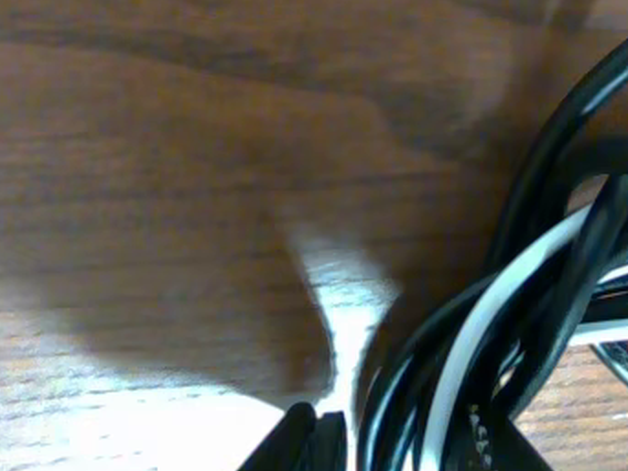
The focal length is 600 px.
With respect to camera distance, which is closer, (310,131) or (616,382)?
(310,131)

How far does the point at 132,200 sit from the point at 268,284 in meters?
0.02

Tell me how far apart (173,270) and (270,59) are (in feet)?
0.11

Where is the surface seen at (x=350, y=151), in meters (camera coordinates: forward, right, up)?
(0.086, 0.005, 0.012)

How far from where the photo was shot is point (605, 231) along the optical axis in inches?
2.86

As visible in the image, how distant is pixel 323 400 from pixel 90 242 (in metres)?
0.04

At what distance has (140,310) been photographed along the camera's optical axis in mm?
93

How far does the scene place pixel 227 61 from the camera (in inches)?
3.13

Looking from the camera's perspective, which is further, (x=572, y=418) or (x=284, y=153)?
(x=572, y=418)

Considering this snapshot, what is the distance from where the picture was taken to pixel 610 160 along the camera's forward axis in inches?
2.77

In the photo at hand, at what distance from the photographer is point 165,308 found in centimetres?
9.3

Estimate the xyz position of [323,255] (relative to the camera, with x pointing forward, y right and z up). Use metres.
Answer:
(0.092, 0.002, -0.003)

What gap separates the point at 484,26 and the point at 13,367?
0.09 m

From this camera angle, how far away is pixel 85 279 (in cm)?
9.0

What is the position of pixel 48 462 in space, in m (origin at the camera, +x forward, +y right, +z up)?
(0.102, -0.042, -0.037)

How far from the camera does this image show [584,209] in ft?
0.25

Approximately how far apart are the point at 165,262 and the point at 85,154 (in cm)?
1.8

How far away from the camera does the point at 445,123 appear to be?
85 mm

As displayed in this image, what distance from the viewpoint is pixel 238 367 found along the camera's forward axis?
0.323 feet

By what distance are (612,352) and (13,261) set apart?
9.2 cm

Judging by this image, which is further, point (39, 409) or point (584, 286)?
point (39, 409)
